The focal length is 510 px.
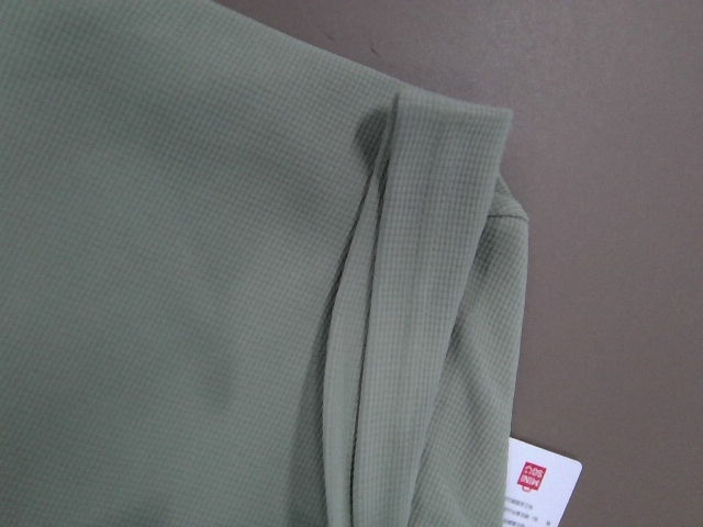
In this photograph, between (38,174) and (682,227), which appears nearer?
(38,174)

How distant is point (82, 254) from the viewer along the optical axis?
17.6 centimetres

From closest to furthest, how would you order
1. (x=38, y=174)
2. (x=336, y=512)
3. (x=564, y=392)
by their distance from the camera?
(x=38, y=174), (x=336, y=512), (x=564, y=392)

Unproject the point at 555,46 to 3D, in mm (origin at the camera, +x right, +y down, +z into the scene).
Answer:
(84, -90, 211)

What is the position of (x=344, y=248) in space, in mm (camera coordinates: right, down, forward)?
(-3, -5, 193)

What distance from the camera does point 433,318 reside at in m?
0.196

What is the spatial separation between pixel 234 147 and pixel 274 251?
1.59 inches

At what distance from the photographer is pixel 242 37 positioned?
183 millimetres

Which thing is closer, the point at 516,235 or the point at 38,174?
the point at 38,174

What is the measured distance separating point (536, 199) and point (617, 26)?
8.3 centimetres

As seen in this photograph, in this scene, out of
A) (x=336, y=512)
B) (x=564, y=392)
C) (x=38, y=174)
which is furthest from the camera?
(x=564, y=392)

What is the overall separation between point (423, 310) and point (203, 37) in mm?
127

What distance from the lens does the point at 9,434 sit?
17.3 cm

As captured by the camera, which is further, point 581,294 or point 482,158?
point 581,294

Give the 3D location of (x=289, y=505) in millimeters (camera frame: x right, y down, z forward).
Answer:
(-24, 92, 192)

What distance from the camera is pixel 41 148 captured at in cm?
17.2

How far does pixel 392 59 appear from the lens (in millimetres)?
200

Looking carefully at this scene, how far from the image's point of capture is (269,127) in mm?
185

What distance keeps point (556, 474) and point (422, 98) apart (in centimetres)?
16.6

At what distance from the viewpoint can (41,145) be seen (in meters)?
0.172

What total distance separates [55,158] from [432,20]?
5.85 inches

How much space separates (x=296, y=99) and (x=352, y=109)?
2.1cm

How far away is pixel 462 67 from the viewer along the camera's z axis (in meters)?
0.205
